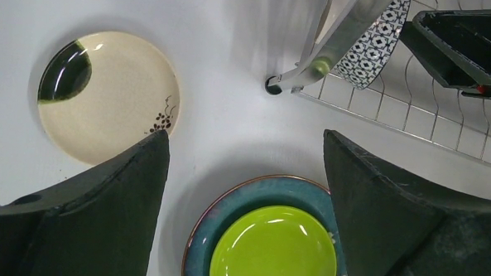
[request] Find the left/right offset of the cream black-marked plate at (108, 92) relative to the tips of the gripper.
[reply] left 161 mm
[request] Find the left/right offset of the blue-grey plate at (292, 191) relative to the tips of the gripper.
[reply] right 54 mm
[request] How far is the cream black-marked plate at (108, 92) beyond where the jaws currently end, along the gripper axis?
[reply] 163 mm
[request] How far past the fingertips, in the pointing direction, is the blue-grey plate at (292, 191)?
[reply] 78 mm
